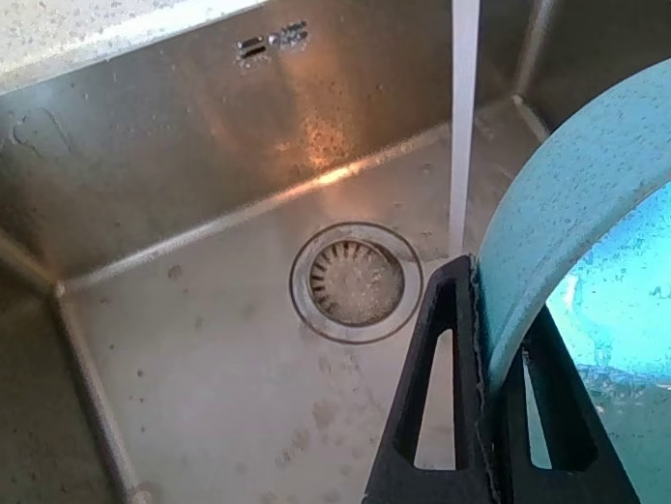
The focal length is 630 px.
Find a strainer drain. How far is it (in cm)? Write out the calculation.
Position in the image: (356, 275)
Edges: (356, 222), (356, 342)
Apparent size = 342 − 222 = 120 px
Real size ≈ 11.3 cm
Depth = focal length × real size / apparent size = 630 × 11.3 / 120 = 59.3 cm
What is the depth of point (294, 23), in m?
0.425
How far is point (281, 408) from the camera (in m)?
0.517
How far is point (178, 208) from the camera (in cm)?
52.3
